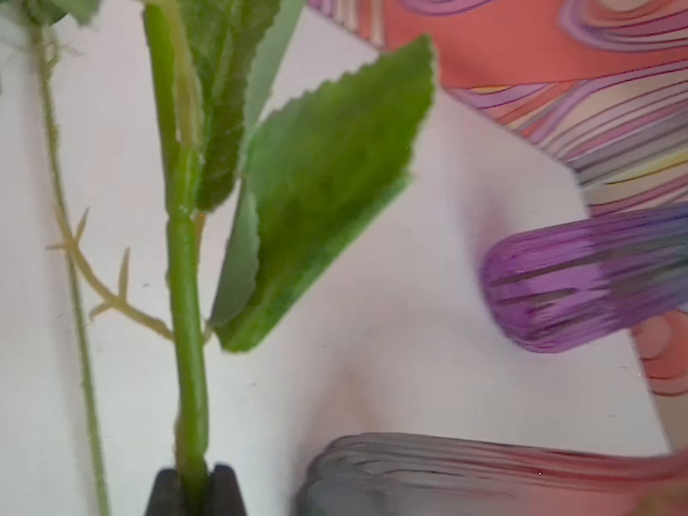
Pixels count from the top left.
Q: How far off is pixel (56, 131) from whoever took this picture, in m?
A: 0.284 m
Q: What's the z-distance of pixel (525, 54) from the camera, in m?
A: 0.718 m
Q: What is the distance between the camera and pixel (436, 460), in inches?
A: 12.3 in
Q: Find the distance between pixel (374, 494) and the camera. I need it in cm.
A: 31.5 cm
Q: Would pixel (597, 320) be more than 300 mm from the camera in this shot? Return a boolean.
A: true
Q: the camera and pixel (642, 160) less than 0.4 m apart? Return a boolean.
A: false
